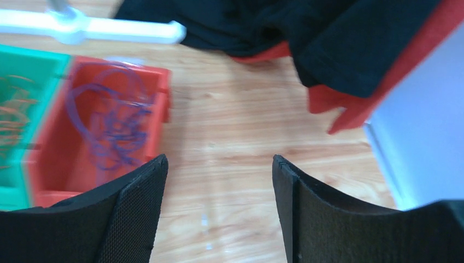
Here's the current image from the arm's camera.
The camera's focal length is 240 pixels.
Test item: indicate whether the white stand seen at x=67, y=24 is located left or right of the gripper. Easy: left.
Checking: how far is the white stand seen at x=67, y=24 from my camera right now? Approximately 36.8 cm.
